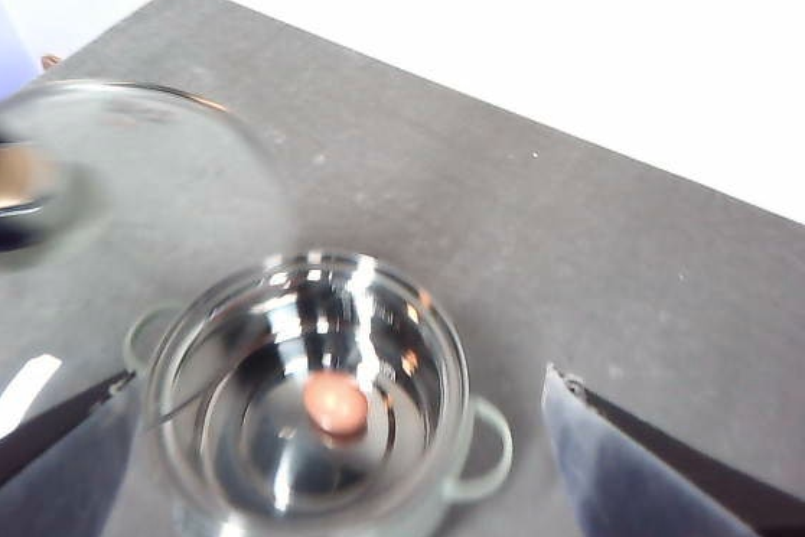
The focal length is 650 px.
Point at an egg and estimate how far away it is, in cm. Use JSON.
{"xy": [335, 402], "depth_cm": 52.6}
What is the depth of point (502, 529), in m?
0.530
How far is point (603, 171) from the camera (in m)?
0.749
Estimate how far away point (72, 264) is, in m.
0.710
